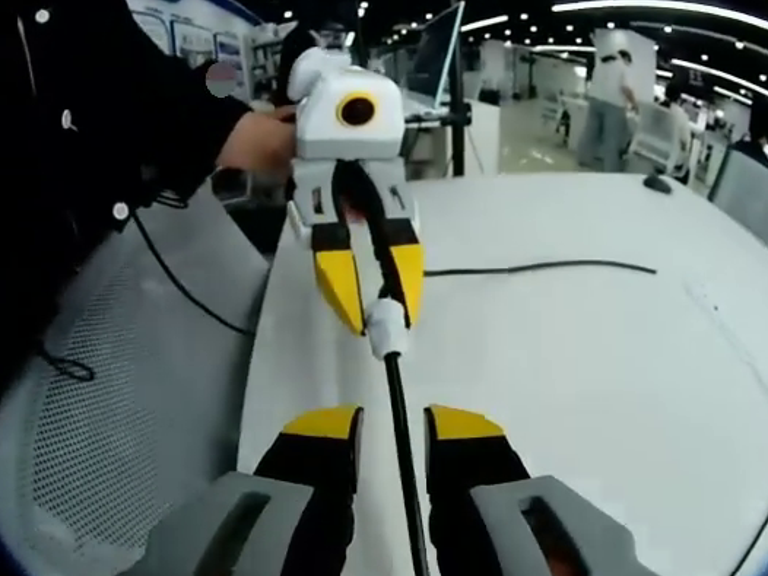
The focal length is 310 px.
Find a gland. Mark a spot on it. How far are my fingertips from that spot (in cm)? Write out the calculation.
Where the fingertips would meet: pixel (387, 397), depth ≈ 12.5 cm
Gland: pixel (383, 324), depth ≈ 16.0 cm
Forward = object depth − fingertip depth = 16.0 − 12.5 = 3.5 cm
Right of the fingertips ≈ -0.2 cm
Down from the fingertips ≈ -2.6 cm
Straight-line distance = √(forward² + right² + down²) = √(3.5² + (-0.2)² + (-2.6)²) = 4.4 cm
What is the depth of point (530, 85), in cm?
443.2
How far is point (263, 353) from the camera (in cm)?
28.2
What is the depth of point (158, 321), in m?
0.21
